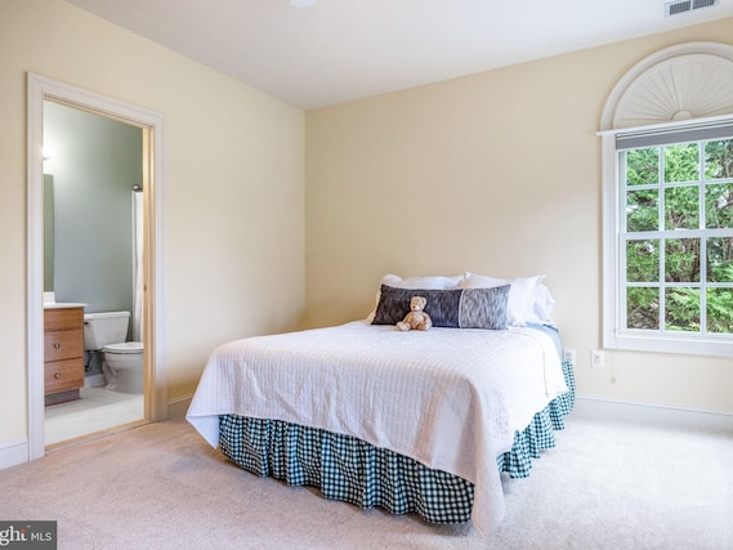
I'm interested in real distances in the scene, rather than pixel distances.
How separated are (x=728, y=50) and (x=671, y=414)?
2.33 meters

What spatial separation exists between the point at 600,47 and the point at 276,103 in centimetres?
267

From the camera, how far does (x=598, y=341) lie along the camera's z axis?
3.32 m

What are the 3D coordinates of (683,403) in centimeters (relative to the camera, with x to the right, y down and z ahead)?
(207, 84, 305)

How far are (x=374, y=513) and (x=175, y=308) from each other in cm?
216

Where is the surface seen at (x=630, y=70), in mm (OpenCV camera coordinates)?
(1795, -1392, 3188)

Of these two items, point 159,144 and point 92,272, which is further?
point 92,272

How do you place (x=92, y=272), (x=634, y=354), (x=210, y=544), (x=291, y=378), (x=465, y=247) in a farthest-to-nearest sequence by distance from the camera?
1. (x=92, y=272)
2. (x=465, y=247)
3. (x=634, y=354)
4. (x=291, y=378)
5. (x=210, y=544)

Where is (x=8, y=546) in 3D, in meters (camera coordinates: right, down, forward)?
(-1.33, 1.01, 1.81)

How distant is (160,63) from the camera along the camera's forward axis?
3.34 metres

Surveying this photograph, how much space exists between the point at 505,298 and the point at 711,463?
1.37 metres

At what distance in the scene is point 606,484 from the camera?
7.27ft

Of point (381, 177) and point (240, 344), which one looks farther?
point (381, 177)

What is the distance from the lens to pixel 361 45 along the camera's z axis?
10.8 ft

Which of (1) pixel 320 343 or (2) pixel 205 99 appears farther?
(2) pixel 205 99

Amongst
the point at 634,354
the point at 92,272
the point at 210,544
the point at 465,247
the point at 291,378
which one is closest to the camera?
the point at 210,544

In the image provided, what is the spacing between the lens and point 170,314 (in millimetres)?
3409

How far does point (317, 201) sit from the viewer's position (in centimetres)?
459

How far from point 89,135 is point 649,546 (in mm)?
5230

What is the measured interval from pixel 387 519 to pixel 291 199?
3.21 m

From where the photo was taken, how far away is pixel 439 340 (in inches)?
98.6

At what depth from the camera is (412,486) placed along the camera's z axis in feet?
6.33

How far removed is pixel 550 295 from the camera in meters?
3.42
